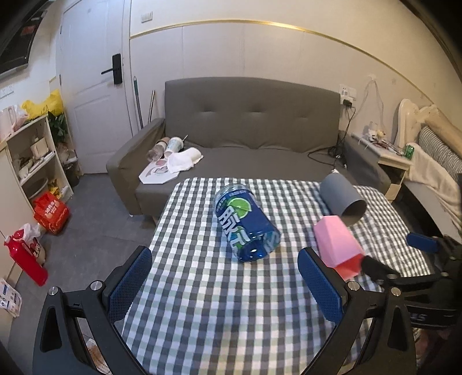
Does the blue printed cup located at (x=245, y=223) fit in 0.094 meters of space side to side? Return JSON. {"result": true}
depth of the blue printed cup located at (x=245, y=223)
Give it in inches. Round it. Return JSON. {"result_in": 9}
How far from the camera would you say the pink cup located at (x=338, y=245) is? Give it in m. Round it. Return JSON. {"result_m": 0.20}
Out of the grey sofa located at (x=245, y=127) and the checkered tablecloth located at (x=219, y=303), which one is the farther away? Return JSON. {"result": "grey sofa"}
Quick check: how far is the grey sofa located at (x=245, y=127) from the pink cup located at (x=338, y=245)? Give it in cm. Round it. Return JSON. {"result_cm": 97}
